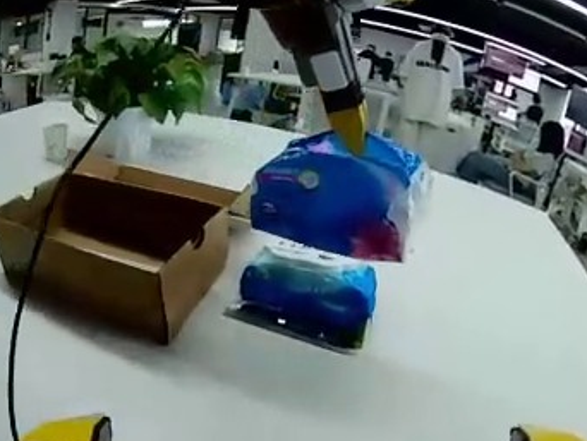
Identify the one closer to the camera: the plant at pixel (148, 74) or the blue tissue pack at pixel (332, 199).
the blue tissue pack
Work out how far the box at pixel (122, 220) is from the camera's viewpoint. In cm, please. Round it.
46 centimeters
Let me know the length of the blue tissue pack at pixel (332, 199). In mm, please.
124 millimeters
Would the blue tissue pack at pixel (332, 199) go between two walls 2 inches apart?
nope
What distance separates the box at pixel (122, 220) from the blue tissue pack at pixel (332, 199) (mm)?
334 millimeters
